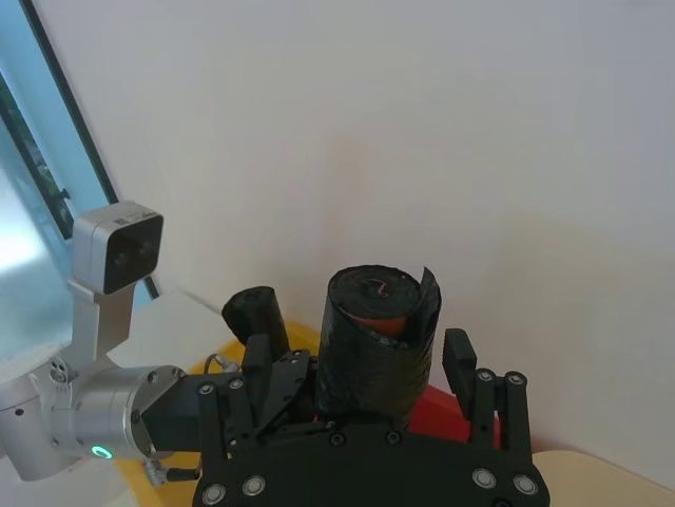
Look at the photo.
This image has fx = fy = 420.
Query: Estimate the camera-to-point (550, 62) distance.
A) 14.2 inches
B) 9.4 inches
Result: B) 9.4 inches
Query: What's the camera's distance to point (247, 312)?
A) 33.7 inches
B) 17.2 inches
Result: B) 17.2 inches
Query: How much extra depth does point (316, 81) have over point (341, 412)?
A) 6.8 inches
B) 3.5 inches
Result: A) 6.8 inches
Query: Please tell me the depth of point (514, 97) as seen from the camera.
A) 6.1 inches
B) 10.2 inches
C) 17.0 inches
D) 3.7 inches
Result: B) 10.2 inches
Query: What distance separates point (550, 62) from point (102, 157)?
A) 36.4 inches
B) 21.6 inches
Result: A) 36.4 inches
